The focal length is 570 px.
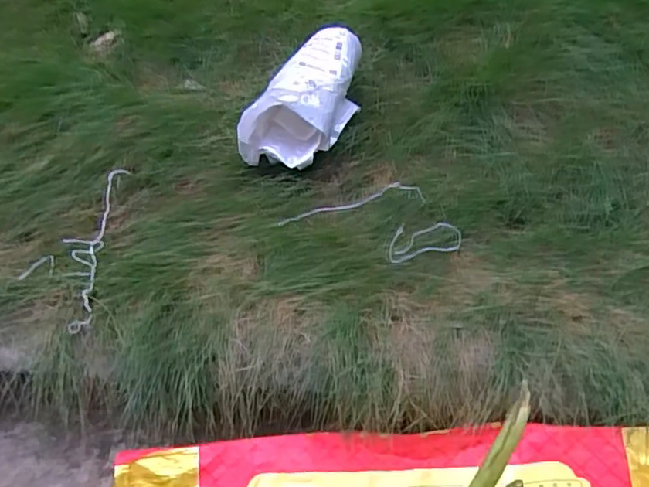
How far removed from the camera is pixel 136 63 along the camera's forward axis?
119.1 cm

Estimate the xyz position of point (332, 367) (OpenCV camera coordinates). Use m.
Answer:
(0.010, 0.147, 0.677)

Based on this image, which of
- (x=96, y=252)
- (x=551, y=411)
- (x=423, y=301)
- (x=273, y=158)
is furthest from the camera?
(x=273, y=158)

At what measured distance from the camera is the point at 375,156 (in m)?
0.984

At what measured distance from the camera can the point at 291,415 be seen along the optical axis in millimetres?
695

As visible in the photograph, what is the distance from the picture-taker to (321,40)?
1.007 metres

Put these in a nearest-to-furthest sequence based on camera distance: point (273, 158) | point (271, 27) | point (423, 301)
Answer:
point (423, 301) → point (273, 158) → point (271, 27)

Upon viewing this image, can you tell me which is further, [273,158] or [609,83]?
[609,83]

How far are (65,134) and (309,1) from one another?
61.1 centimetres

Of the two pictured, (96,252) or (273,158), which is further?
(273,158)

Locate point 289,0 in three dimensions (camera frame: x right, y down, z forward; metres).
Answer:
(-0.079, -0.548, 1.291)

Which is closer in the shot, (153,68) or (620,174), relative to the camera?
(620,174)

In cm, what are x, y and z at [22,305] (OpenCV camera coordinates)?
(-38.9, 8.0, 73.7)

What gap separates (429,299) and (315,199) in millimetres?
279

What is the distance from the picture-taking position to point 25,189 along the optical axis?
95.5 cm

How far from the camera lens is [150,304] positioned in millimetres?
720

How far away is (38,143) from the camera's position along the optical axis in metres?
1.035

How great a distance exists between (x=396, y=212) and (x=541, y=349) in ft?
1.009

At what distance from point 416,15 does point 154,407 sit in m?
0.908

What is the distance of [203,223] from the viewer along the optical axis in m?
0.907

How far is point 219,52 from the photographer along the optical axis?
120.0 cm

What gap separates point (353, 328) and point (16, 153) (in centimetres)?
71.2

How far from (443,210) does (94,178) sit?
0.582 meters
